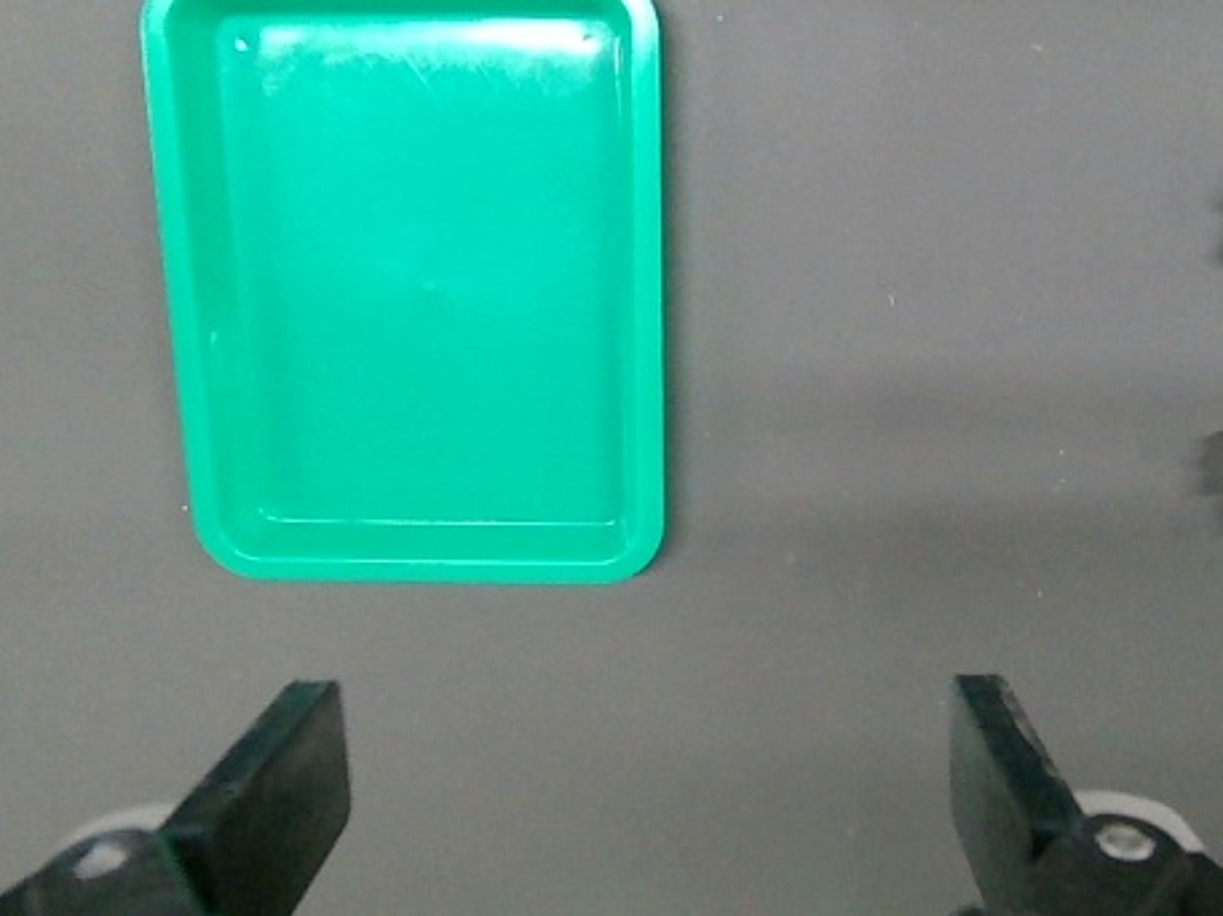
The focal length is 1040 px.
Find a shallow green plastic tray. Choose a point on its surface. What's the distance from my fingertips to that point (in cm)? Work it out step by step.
Where the fingertips would meet: at (652, 746), depth ~ 16.4 cm
Shallow green plastic tray: at (408, 148), depth ~ 56.0 cm
Ahead = object depth - fingertip depth = 56.0 - 16.4 = 39.6 cm
Right of the fingertips ~ -15.7 cm
Down from the fingertips ~ -17.3 cm
Distance = sqrt(ahead**2 + right**2 + down**2) = sqrt(39.6**2 + (-15.7)**2 + (-17.3)**2) = 46.0 cm
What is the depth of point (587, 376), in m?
0.584
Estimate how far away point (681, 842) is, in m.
0.647
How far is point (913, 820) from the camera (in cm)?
64.1
